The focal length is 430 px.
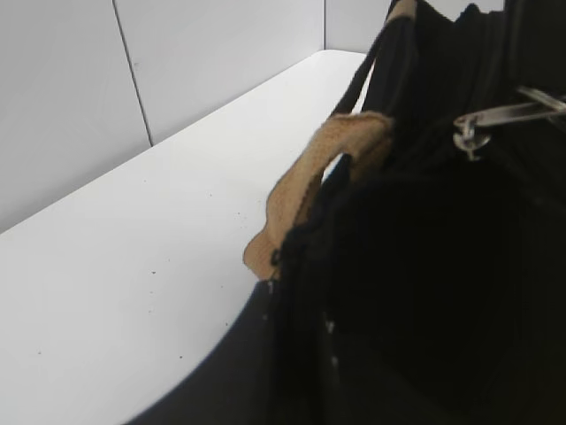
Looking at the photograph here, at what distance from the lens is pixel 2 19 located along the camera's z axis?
1.196 ft
